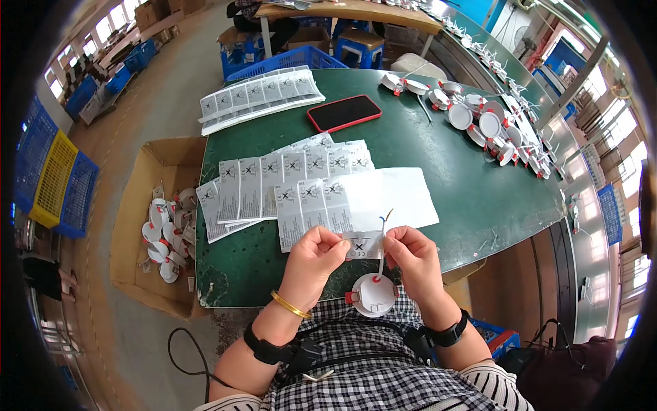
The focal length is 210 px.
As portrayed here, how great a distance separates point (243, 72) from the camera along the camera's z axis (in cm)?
106.3

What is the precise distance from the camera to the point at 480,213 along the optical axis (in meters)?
0.396

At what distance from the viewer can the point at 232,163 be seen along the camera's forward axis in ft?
1.176

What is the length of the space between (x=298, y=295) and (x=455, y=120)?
1.798 feet

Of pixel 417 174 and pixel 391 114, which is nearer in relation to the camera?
pixel 417 174

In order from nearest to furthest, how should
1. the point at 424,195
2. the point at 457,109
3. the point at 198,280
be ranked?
the point at 198,280, the point at 424,195, the point at 457,109

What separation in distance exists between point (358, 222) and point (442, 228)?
0.562 ft

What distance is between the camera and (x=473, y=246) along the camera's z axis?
1.195ft

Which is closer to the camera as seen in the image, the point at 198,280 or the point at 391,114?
the point at 198,280

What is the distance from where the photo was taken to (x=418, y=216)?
14.71 inches

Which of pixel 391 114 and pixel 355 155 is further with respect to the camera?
pixel 391 114

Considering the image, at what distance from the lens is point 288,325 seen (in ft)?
0.775

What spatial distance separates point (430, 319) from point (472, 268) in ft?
2.746

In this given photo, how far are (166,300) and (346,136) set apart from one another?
0.657 meters

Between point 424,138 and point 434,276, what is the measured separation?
1.105 ft

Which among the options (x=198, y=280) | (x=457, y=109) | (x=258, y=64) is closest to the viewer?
(x=198, y=280)

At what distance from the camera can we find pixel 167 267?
1.404 feet

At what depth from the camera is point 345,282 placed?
12.80 inches

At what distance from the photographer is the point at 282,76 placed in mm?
463

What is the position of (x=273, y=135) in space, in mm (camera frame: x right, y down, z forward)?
(-134, -151, 420)

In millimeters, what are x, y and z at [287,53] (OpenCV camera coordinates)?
(-339, -1078, 1172)

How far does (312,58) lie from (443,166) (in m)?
1.328

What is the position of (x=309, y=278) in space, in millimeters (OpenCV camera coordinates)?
(-32, 88, 245)
